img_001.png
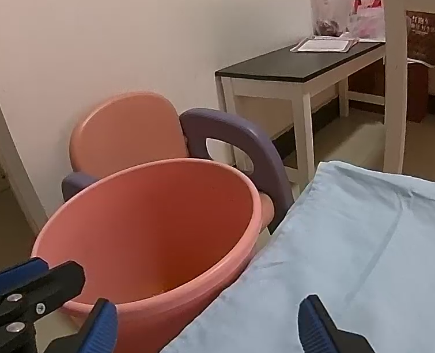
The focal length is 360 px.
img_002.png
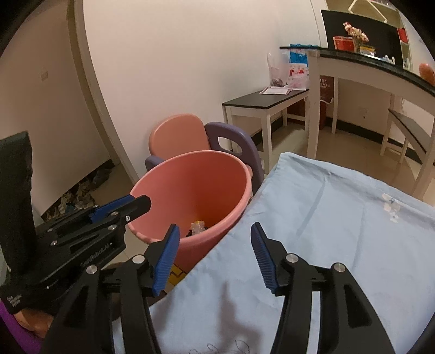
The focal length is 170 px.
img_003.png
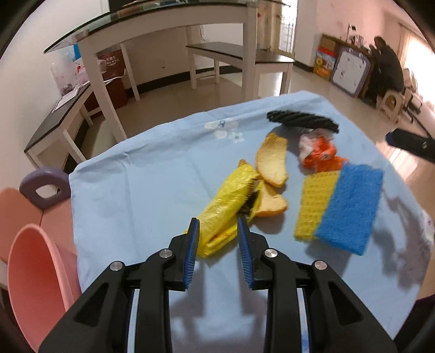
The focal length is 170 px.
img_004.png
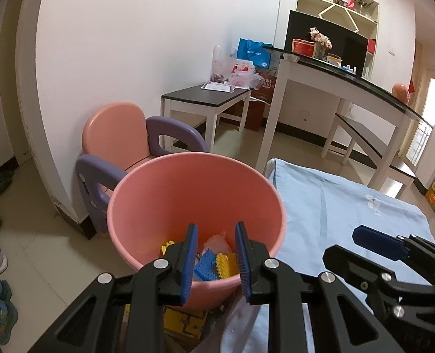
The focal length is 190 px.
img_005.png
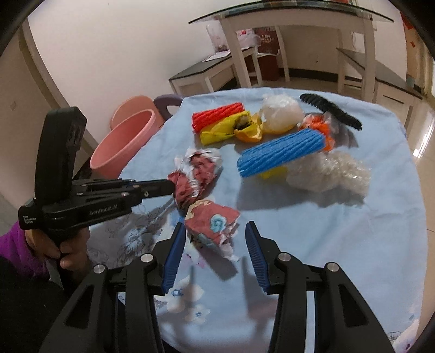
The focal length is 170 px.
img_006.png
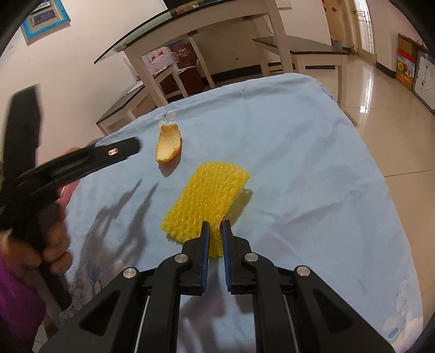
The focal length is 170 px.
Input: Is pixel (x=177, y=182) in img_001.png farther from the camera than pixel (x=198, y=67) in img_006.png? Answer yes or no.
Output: No
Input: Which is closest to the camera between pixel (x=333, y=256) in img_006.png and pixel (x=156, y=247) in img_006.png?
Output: pixel (x=333, y=256) in img_006.png
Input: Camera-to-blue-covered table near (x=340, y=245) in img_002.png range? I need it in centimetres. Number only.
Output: 16.9
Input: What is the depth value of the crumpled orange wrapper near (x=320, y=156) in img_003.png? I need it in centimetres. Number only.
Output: 16.6
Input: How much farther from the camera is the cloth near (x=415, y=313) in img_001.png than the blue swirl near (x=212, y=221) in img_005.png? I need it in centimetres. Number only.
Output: 8.2
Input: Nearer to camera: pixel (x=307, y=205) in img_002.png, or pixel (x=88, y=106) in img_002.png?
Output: pixel (x=307, y=205) in img_002.png
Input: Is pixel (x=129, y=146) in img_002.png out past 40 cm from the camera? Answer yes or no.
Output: Yes
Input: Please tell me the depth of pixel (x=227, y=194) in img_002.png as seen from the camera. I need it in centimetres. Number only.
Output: 34.2
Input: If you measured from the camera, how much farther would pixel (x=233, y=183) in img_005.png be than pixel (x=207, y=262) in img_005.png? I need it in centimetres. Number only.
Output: 5.3
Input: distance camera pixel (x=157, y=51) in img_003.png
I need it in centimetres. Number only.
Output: 118.6
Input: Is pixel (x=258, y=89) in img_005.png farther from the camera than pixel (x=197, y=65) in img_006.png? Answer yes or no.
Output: No
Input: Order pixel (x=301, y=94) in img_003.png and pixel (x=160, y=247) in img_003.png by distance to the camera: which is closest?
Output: pixel (x=160, y=247) in img_003.png
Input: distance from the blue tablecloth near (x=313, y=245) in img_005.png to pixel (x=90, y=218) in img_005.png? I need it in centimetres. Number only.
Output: 19.3
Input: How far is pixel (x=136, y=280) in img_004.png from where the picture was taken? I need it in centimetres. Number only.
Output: 6.5
